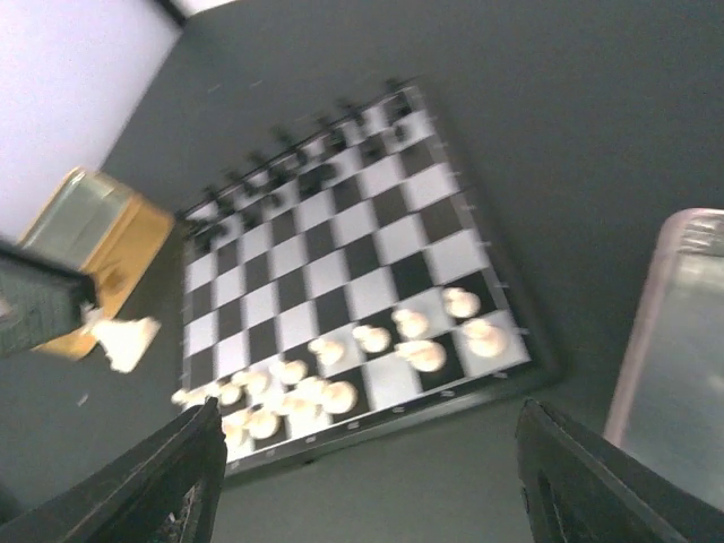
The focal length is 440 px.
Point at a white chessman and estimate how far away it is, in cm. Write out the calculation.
Pixel: (460, 302)
Edges: (445, 303), (479, 303)
Size in pixels = 479 - 445 = 34 px
Physical size: about 2.1 cm
Distance from the camera = focal length * physical size / size in pixels = 440 * 2.1 / 34 = 27.2 cm
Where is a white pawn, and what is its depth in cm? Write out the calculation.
Pixel: (413, 322)
Edges: (405, 309), (419, 338)
Size in pixels = sqrt((419 - 405)^2 + (338 - 309)^2) = 32 px
Physical size: about 2.0 cm
Distance from the camera = focal length * physical size / size in pixels = 440 * 2.0 / 32 = 27.5 cm
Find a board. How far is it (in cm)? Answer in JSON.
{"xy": [393, 232], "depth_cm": 32.4}
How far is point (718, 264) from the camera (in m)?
0.230
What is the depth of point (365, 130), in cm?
38.4
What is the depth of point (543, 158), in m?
0.308
